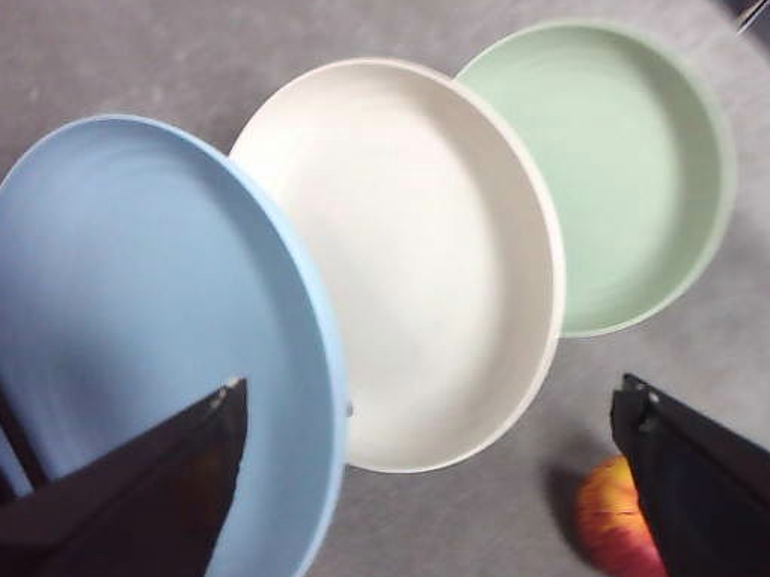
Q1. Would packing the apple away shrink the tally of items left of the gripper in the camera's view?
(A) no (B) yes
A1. A

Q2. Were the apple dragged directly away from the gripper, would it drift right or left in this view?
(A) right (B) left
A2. A

